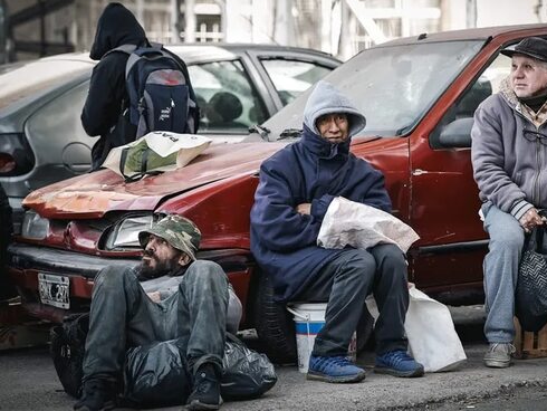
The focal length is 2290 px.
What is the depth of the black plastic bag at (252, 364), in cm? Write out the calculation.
Endpoints: (232, 335), (232, 400)
Physical size: about 29.2 cm
Size in the image = 400 - 335 = 65 px
Distance = focal length * physical size / size in the image = 2290 * 29.2 / 65 = 1028.7 cm
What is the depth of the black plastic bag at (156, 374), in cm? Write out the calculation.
Endpoints: (156, 342), (156, 407)
Physical size: about 27.8 cm
Size in the image = 407 - 342 = 65 px
Distance = focal length * physical size / size in the image = 2290 * 27.8 / 65 = 979.4 cm
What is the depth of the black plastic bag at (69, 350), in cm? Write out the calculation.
Endpoints: (80, 313), (70, 396)
Physical size: about 37.3 cm
Size in the image = sqrt((80 - 70)^2 + (396 - 313)^2) = 84 px
Distance = focal length * physical size / size in the image = 2290 * 37.3 / 84 = 1016.9 cm
